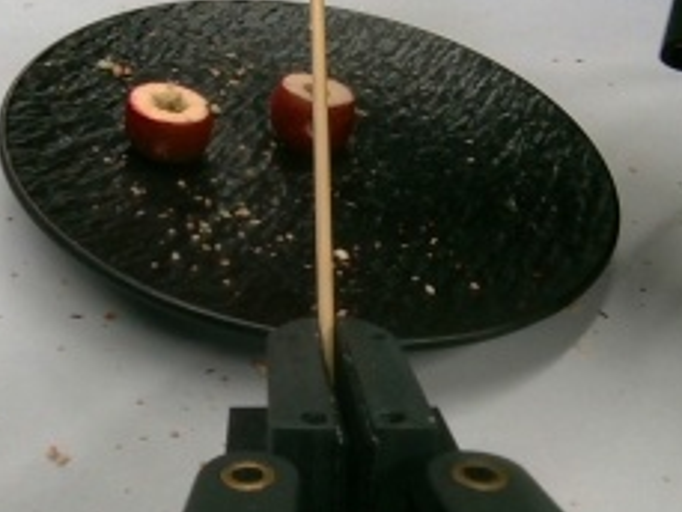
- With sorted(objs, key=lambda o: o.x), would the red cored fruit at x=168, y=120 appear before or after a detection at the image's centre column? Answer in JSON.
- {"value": "before"}
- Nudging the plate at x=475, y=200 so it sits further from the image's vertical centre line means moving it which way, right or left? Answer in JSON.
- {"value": "right"}
